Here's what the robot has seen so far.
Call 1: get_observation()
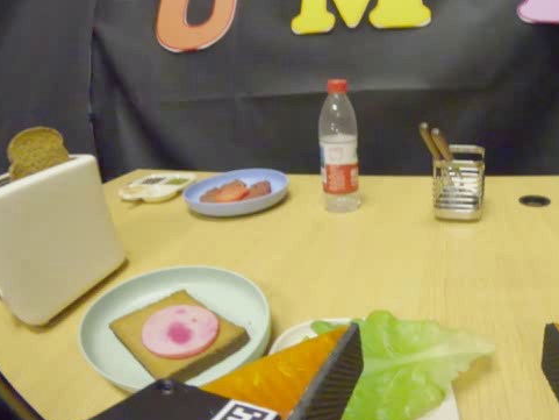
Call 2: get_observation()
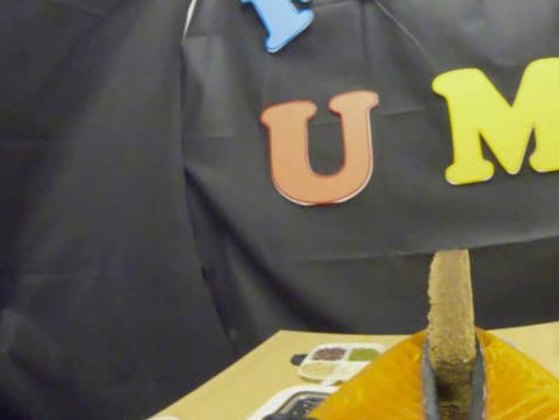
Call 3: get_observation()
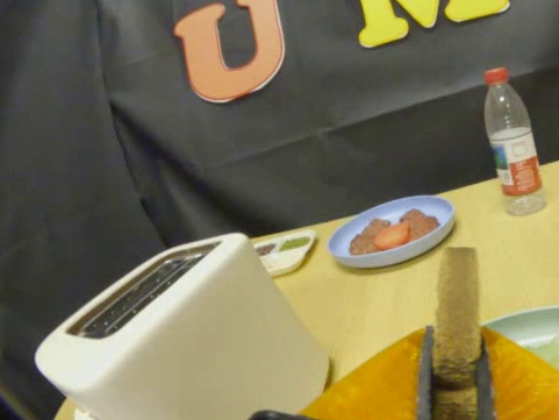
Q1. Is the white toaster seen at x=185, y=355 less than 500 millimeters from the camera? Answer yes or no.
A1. yes

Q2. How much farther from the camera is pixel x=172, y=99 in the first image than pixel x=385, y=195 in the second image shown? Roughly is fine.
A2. 174 millimeters

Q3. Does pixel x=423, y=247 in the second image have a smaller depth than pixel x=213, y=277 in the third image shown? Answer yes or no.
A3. no

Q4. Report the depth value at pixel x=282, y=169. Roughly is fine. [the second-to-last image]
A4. about 1022 millimeters

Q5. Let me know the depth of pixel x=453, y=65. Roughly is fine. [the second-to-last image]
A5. about 786 millimeters

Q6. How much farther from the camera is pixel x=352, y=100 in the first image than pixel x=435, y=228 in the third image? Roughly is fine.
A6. 384 millimeters

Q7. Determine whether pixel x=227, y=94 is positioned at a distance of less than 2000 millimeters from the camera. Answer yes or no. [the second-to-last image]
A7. yes

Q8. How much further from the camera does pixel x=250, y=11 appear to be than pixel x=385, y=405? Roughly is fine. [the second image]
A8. about 991 millimeters

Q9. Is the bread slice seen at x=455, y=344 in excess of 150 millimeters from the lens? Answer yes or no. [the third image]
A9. no

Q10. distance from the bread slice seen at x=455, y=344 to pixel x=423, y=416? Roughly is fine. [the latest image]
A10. about 41 millimeters

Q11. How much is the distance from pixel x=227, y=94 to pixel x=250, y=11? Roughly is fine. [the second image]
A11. about 341 millimeters

